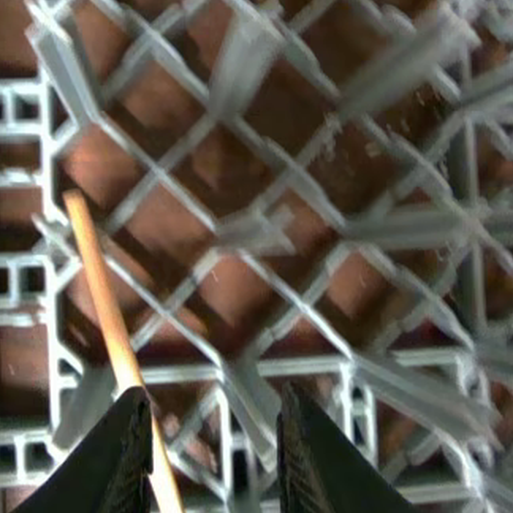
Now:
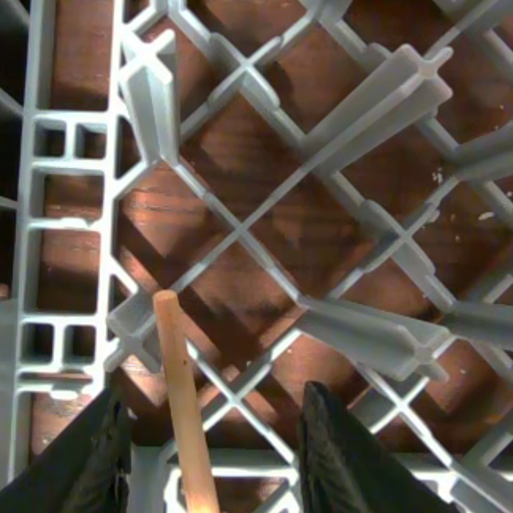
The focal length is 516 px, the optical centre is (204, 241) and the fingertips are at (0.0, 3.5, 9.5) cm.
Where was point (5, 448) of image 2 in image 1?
out of view
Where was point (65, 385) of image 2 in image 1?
[23, 316]
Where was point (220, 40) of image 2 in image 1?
[131, 13]
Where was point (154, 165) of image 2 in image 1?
[85, 126]
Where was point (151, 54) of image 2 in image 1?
[51, 20]
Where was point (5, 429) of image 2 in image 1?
out of view
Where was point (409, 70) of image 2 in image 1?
[248, 20]
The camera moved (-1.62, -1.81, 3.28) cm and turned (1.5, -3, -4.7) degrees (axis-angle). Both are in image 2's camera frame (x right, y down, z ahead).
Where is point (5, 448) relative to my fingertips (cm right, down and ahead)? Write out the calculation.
Match in image 1: out of view, so can't triangulate
Estimated depth ≈ 15.8 cm
Right of the camera = (x - centre x) × depth / focal length = (5 - 204) × 15.8 / 516 = -6.1 cm
Down from the camera = (y - centre y) × depth / focal length = (448 - 241) × 15.8 / 516 = 6.3 cm
From the fingertips = (right, down, depth) - fingertips = (-6.1, 6.3, 15.8) - (0.0, 3.5, 9.5) = (-6.1, 2.8, 6.3) cm
Would closing now pinch that exact spot? no
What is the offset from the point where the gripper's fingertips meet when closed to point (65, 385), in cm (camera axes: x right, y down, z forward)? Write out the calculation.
Match in image 1: (23, 316)
Lens distortion: small
Corrected for the turn = (23, 316) rotated by (-1.5, 3, 4.7) degrees = (46, 315)
Shift in y = 315 - 385 = -70 px
Pixels from centre = 315 - 241 = 74 px
Depth = (focal length × move down - pixels from centre × move ahead) / shift = (516 × (-1.81) - 74 × 3.28) / (-70) = (-933.96 - 242.72) / (-70) = -1176.68 / (-70) = 16.8 cm
Right of the camera = (x - centre x) × depth / focal length = (65 - 204) × 16.8 / 516 = -4.5 cm
Down from the camera = (y - centre y) × depth / focal length = (385 - 241) × 16.8 / 516 = 4.7 cm
From the fingertips = (right, down, depth) - fingertips = (-4.5, 4.7, 16.8) - (0.0, 3.5, 9.5) = (-4.5, 1.2, 7.3) cm
Would closing now pinch that exact spot? no
